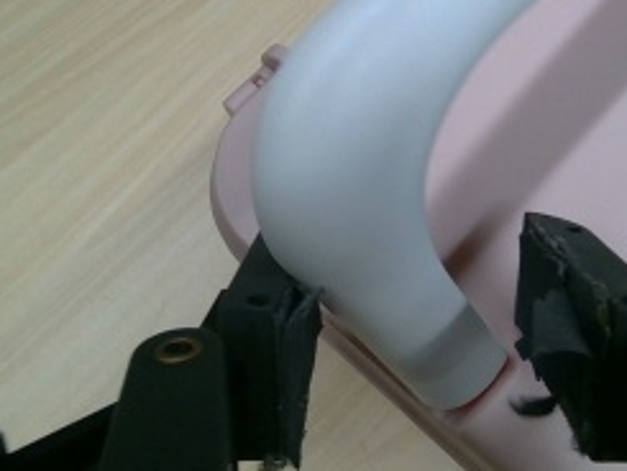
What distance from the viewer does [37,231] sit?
0.281 metres

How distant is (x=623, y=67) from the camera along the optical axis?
0.497 feet

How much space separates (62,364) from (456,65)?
0.250 meters

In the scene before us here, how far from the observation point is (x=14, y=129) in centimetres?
29.4

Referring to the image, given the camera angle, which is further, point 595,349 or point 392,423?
point 392,423

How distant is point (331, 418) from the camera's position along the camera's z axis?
25.2 cm

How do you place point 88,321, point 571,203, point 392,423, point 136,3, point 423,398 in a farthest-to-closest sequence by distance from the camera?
point 136,3, point 88,321, point 392,423, point 571,203, point 423,398

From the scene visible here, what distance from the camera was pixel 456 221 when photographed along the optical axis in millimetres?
138

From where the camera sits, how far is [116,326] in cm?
26.8

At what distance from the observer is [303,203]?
74 mm

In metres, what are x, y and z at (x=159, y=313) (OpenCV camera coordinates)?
(-0.071, 0.036, 0.268)

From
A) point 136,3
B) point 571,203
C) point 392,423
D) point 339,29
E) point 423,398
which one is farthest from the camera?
point 136,3

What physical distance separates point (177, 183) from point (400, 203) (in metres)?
0.221

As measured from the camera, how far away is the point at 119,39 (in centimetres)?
30.2

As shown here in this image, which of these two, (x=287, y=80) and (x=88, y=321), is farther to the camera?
(x=88, y=321)

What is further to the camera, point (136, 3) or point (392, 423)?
point (136, 3)

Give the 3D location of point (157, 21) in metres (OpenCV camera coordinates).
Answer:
(-0.082, -0.113, 0.303)

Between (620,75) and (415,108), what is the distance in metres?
0.115

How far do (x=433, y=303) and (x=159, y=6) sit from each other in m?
0.273

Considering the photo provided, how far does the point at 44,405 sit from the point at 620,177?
253mm

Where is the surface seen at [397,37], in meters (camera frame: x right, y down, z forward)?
(0.010, -0.024, 0.067)

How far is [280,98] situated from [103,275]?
0.746ft

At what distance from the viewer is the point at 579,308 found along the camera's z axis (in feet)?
0.262
